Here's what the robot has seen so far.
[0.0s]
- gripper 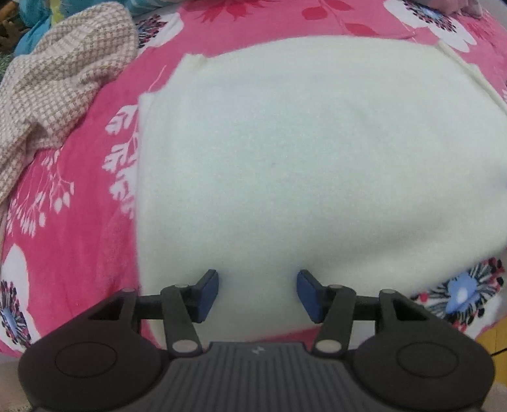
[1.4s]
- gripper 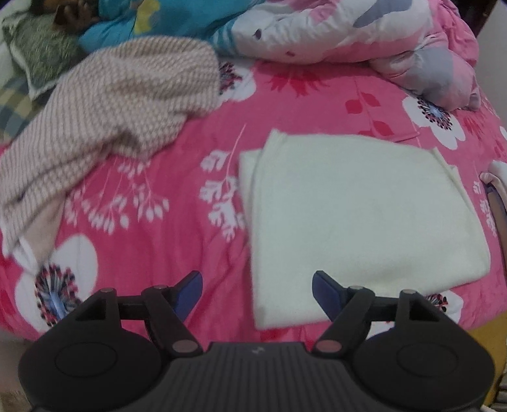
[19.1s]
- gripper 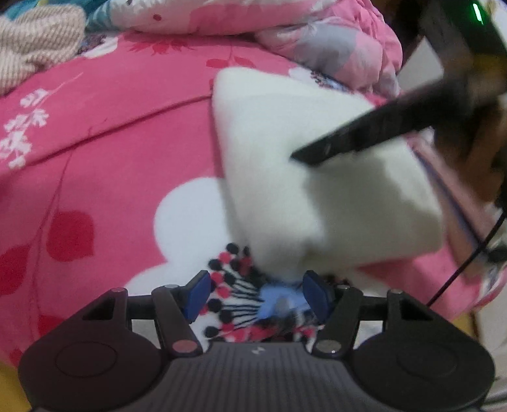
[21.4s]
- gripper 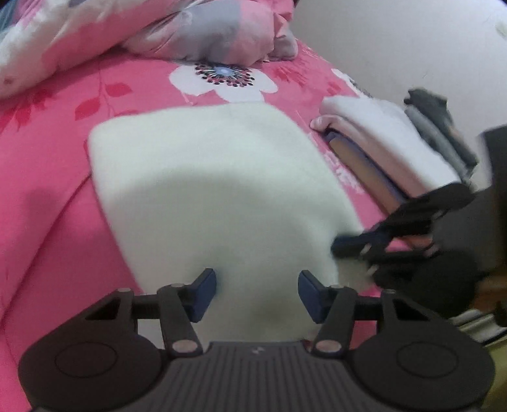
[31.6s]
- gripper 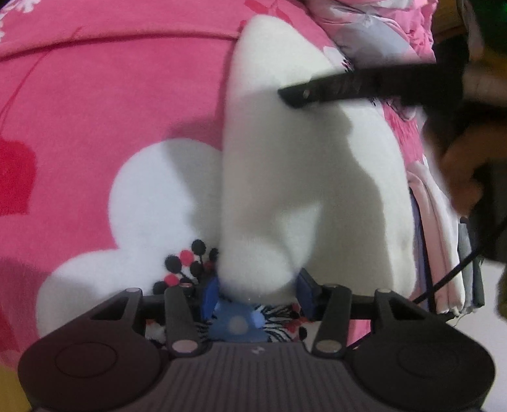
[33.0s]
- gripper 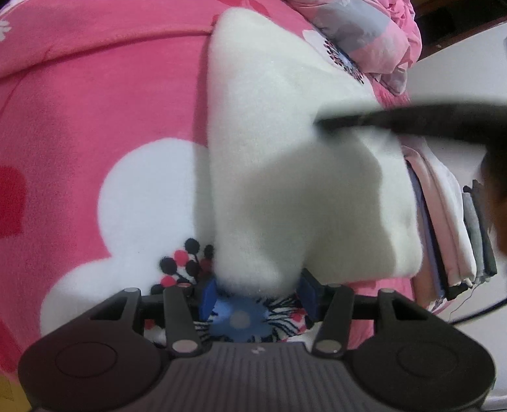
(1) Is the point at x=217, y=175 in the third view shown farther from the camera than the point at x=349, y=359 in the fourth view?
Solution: Yep
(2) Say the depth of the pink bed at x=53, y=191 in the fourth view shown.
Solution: Roughly 19.2 cm
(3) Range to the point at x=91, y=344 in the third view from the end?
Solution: Roughly 5.1 cm
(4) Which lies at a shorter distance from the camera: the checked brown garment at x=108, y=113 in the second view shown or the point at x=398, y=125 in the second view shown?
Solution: The checked brown garment at x=108, y=113 in the second view shown
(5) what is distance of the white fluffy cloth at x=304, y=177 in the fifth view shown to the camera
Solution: Roughly 15.6 cm
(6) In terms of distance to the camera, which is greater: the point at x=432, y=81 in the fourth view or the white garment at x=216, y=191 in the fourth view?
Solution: The point at x=432, y=81 in the fourth view
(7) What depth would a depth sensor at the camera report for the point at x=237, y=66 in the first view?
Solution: Roughly 21.2 cm
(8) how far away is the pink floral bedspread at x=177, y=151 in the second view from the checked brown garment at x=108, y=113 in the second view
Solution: Roughly 13.5 cm
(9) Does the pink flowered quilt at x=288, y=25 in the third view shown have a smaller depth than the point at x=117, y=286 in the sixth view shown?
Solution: Nope
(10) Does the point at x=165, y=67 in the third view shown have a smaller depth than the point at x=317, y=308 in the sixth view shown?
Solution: Nope
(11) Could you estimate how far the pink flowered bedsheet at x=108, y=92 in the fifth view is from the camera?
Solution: Roughly 12.2 cm
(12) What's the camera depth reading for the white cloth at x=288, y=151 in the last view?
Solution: Roughly 14.8 cm
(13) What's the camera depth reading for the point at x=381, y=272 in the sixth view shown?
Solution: Roughly 16.5 cm
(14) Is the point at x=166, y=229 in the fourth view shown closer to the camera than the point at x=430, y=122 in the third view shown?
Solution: Nope
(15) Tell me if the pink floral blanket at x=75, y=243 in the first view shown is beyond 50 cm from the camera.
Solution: Nope
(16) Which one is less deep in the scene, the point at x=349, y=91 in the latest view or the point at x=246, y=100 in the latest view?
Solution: The point at x=246, y=100 in the latest view
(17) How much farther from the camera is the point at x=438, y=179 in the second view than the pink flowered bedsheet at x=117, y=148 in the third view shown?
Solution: 14.7 cm
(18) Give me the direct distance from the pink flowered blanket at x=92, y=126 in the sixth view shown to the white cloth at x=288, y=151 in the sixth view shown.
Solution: Roughly 12.3 cm
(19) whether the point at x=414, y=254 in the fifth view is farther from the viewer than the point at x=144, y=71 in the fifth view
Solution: Yep
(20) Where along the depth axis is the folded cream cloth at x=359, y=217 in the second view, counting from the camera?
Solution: Roughly 30.9 cm
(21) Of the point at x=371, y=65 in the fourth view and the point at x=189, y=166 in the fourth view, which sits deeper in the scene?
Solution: The point at x=371, y=65 in the fourth view
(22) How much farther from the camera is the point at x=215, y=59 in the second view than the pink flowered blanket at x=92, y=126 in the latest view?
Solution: 27.7 cm
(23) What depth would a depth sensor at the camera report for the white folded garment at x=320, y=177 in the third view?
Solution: Roughly 18.1 cm
